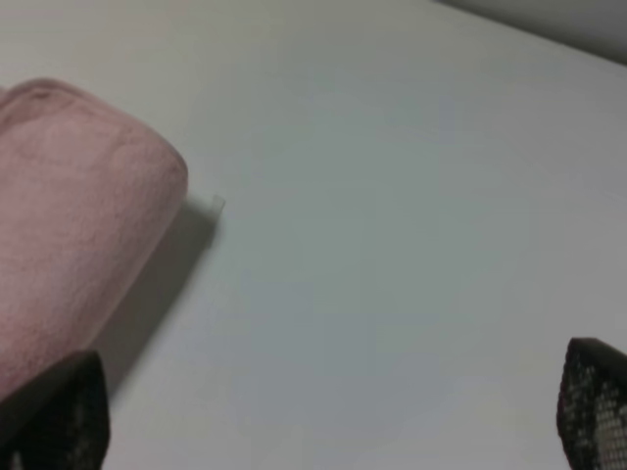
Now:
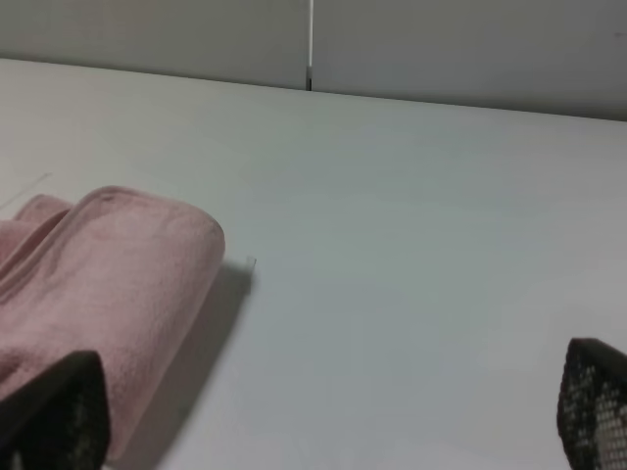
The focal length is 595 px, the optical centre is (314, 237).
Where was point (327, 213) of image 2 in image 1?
[322, 153]
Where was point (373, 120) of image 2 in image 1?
[400, 30]
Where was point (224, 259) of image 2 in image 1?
[186, 198]
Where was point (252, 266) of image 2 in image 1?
[218, 210]
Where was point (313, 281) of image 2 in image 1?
[288, 242]
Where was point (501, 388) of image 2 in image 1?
[480, 416]
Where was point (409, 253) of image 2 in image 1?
[410, 224]
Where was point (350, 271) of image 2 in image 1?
[335, 237]
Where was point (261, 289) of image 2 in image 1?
[224, 242]
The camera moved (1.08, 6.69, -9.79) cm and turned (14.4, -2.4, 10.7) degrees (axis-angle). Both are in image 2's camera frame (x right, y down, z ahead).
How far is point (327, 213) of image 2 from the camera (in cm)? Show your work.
Same point in image 1: (322, 153)
Lens distortion: small
Without the rotation = (322, 153) rotated by (-14.4, 2.4, -10.7) degrees = (345, 300)
Disparity in y = 300 − 213 = 87 px
Pixels from centre = 300 − 237 = 63 px
Depth = (focal length × move down − pixels from centre × move ahead) ÷ disparity = (595 × 6.69 − 63 × (-9.79)) ÷ 87 = (3980.55 − (-616.77)) ÷ 87 = 4597.32 ÷ 87 = 52.8 cm
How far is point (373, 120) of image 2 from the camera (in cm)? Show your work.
Same point in image 1: (400, 30)
Lens distortion: small
Without the rotation = (400, 30) rotated by (-14.4, 2.4, -10.7) degrees = (396, 172)
Disparity in y = 172 − 120 = 52 px
Pixels from centre = 172 − 237 = -65 px
Depth = (focal length × move down − pixels from centre × move ahead) ÷ disparity = (595 × 6.69 − (-65) × (-9.79)) ÷ 52 = (3980.55 − 636.35) ÷ 52 = 3344.2 ÷ 52 = 64.3 cm
